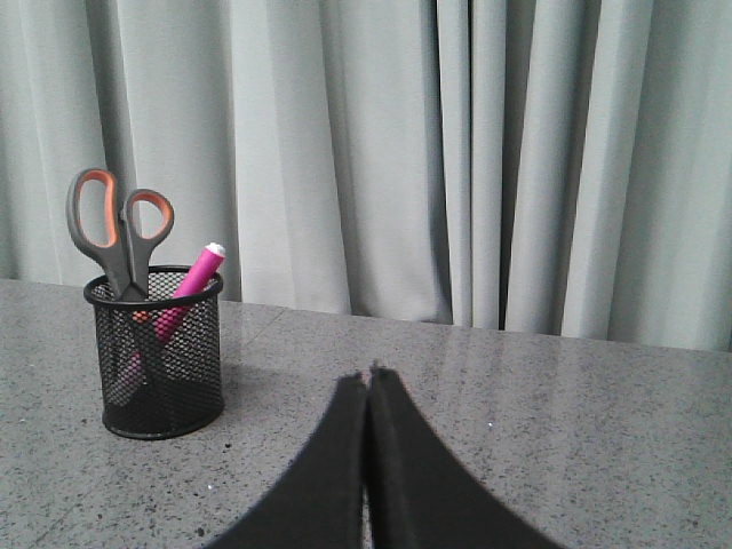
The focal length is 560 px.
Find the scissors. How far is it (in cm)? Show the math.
Location: (122, 257)
Opposite edges: (67, 219), (152, 249)
Span in the image = √((152 - 67)² + (249 - 219)²) = 90 px
True span ≈ 6.1 cm
Distance = focal length · true span / span in the image = 560 · 6.1 / 90 = 38.0 cm
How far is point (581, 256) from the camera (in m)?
0.578
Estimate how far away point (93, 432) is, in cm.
37.8
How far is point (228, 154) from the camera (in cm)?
64.8
